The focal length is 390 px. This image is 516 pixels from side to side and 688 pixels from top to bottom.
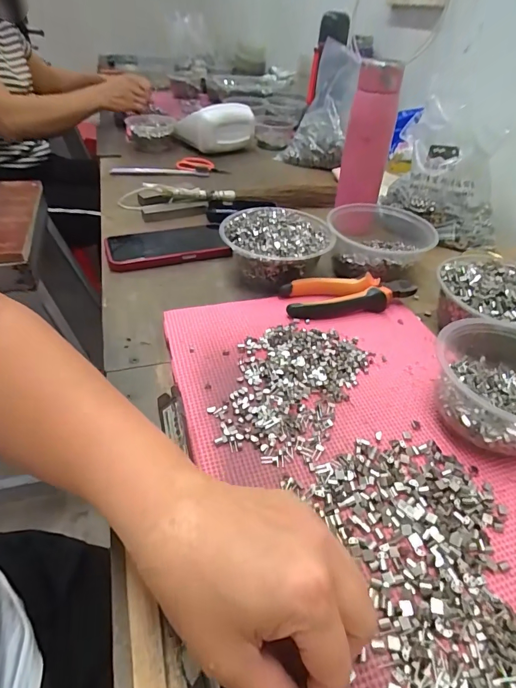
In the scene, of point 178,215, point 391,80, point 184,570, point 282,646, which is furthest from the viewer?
point 178,215

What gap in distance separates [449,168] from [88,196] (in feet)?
2.846

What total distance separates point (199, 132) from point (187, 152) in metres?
0.061

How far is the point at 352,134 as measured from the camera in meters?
0.544

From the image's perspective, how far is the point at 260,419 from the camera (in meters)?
0.315

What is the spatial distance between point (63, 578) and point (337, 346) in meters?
0.341

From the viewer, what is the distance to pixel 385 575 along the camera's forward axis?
0.773ft

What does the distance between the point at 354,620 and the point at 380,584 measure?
0.064m

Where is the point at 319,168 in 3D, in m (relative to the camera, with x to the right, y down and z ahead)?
(0.133, -0.381, 0.855)

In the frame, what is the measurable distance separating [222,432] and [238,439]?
0.013m

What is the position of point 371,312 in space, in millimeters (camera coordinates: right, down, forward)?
(125, -35, 433)

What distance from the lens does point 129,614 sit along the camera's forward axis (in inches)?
8.94

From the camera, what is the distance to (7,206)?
708 millimetres

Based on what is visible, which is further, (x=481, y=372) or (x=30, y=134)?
(x=30, y=134)

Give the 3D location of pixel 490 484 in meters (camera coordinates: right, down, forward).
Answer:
(0.170, 0.102, 0.287)

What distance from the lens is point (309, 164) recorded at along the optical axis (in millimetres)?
852

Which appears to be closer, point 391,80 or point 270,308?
point 270,308

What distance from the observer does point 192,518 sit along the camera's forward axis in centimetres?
17.9

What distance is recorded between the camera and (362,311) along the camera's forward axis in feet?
1.414

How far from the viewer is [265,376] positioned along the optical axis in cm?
35.0

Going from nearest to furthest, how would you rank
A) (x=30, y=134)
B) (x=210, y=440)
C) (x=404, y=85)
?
1. (x=210, y=440)
2. (x=404, y=85)
3. (x=30, y=134)

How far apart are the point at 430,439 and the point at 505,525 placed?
0.073 meters

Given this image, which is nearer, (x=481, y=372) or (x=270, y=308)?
(x=481, y=372)
